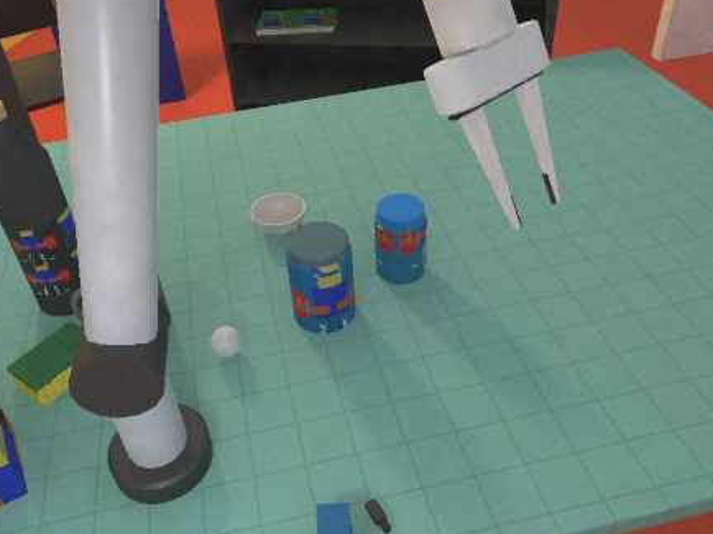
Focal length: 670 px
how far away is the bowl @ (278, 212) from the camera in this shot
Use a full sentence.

In this image, the depth of the bowl @ (278, 212) is roughly 109.2 cm.

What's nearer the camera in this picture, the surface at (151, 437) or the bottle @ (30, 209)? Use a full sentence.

When the surface at (151, 437) and the bottle @ (30, 209) are compared by distance to the camera, the closer is the surface at (151, 437).

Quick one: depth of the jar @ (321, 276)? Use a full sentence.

The distance from the camera to the jar @ (321, 276) is 81.8 cm.

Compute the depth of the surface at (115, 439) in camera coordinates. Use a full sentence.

Measured from the camera, the surface at (115, 439) is 73.4 cm away.

